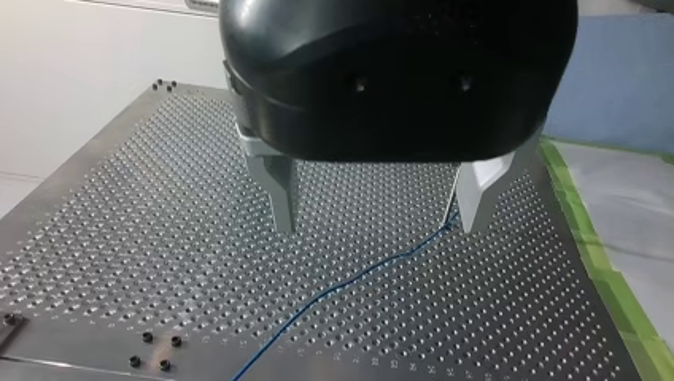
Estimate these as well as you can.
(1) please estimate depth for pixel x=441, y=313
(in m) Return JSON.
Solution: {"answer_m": 0.576}
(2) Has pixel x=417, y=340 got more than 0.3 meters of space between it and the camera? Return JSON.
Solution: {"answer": true}
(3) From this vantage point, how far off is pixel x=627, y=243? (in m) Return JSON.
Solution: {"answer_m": 0.749}
